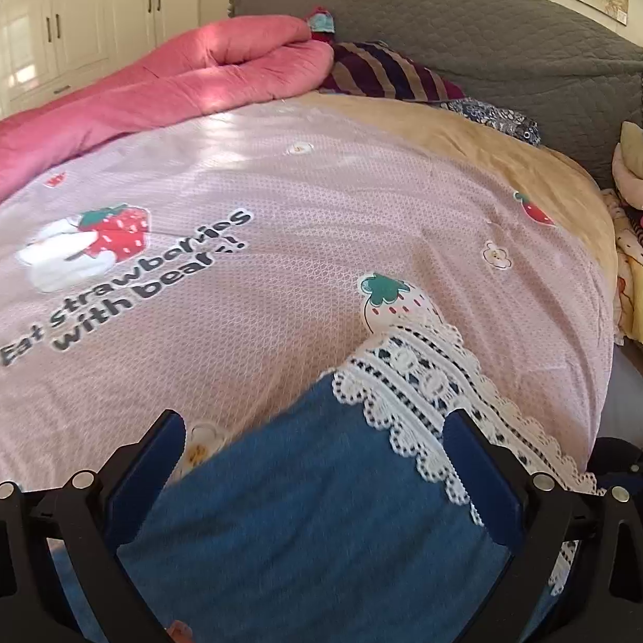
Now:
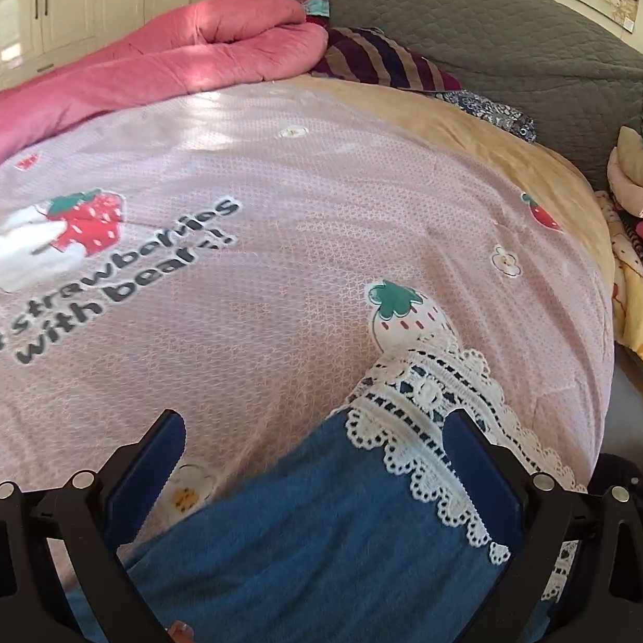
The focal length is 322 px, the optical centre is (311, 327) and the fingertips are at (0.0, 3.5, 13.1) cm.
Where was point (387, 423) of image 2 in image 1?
[367, 383]
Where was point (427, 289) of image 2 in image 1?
[416, 280]
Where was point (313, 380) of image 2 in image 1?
[310, 357]
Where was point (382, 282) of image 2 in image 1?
[373, 274]
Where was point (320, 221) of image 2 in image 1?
[322, 226]
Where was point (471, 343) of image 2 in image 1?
[455, 325]
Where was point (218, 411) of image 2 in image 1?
[229, 382]
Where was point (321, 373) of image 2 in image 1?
[317, 351]
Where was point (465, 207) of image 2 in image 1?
[458, 208]
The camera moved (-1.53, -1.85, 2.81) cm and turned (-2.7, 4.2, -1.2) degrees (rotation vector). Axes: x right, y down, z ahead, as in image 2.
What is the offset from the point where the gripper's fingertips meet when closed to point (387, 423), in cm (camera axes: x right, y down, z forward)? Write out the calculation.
In image 1: (367, 383)
Lens distortion: small
Corrected for the turn = (367, 383) rotated by (2.7, -4.2, 1.2) degrees = (342, 368)
Parallax in y = 368 - 423 = -55 px
Pixels from centre = 368 - 327 = 41 px
Depth = (focal length · move down - pixels from centre · move ahead) / parallax = (322 · (-1.85) - 41 · 2.81) / (-55) = (-595.7 - 115.21) / (-55) = -710.91 / (-55) = 12.9 cm
Right of the camera ≈ 3.2 cm
Down from the camera ≈ 4.1 cm
Offset = (right, down, depth) - fingertips = (3.2, 4.1, 12.9) - (0.0, 3.5, 13.1) = (3.2, 0.6, -0.2) cm
If I closed now, would that point be between the fingertips? maybe
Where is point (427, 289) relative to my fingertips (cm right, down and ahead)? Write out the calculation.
In image 1: (416, 280)
Lens distortion: small
Corrected for the turn = (416, 280) rotated by (2.7, -4.2, 1.2) degrees = (392, 267)
Parallax in x = 392 - 427 = -35 px
Pixels from centre = 392 - 311 = 81 px
Depth = (focal length · move right - pixels from centre · move ahead) / parallax = (322 · (-1.53) - 81 · 2.81) / (-35) = (-492.66 - 227.61) / (-35) = -720.27 / (-35) = 20.6 cm
Right of the camera ≈ 7.8 cm
Down from the camera ≈ -2.5 cm
Offset = (right, down, depth) - fingertips = (7.8, -2.5, 20.6) - (0.0, 3.5, 13.1) = (7.8, -6.0, 7.5) cm
If I closed now, would that point be between the fingertips? no
